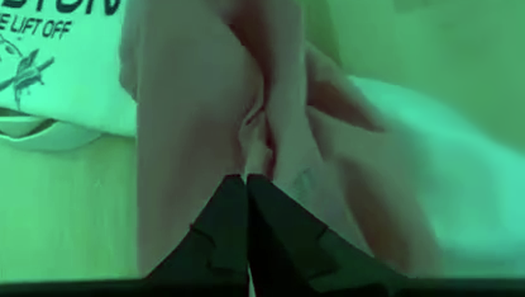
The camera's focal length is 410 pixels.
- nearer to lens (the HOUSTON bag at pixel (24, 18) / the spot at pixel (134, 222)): The spot at pixel (134, 222).
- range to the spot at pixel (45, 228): 221 millimeters.
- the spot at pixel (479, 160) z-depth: 131 millimeters.
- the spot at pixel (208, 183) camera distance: 177 millimeters.
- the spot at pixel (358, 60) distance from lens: 195 millimeters.
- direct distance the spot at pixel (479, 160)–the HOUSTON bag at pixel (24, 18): 257 millimeters.
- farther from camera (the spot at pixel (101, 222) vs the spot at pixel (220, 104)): The spot at pixel (101, 222).
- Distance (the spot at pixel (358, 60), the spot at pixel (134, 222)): 136 millimeters.
